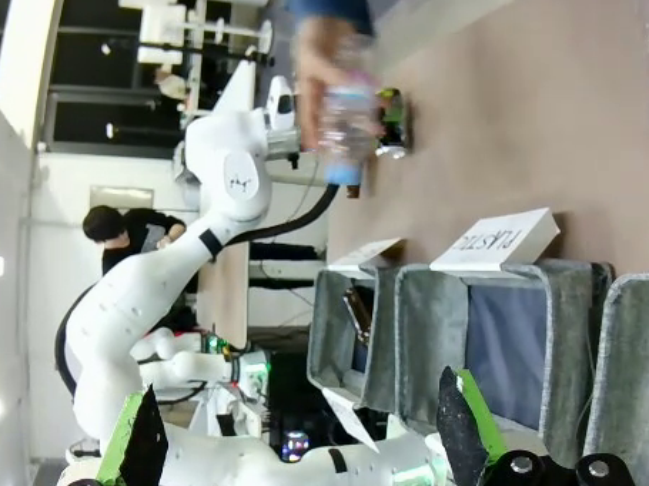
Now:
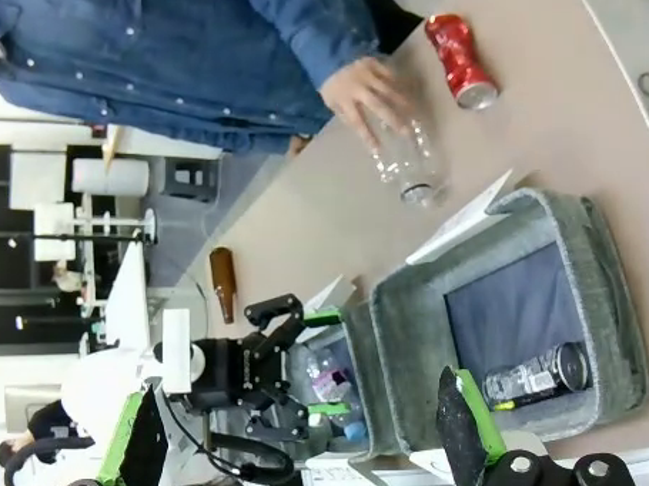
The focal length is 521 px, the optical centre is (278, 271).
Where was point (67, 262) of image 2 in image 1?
[173, 66]
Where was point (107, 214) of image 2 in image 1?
[221, 21]
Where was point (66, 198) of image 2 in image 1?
[179, 0]
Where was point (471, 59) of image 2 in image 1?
out of view
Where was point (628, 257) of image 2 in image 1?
out of view
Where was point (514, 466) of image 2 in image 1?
on the gripper
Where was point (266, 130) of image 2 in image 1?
out of view
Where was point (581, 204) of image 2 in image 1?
out of view
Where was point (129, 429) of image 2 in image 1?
on the gripper
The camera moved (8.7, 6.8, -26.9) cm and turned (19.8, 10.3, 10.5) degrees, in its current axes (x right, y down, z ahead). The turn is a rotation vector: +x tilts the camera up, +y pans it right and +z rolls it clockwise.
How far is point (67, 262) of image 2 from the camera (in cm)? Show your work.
In image 1: (173, 66)
Lens distortion: too large to triangulate
Estimated depth ~ 568.8 cm
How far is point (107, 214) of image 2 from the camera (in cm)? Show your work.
In image 1: (221, 21)
Lens distortion: too large to triangulate
Estimated depth ~ 586.6 cm
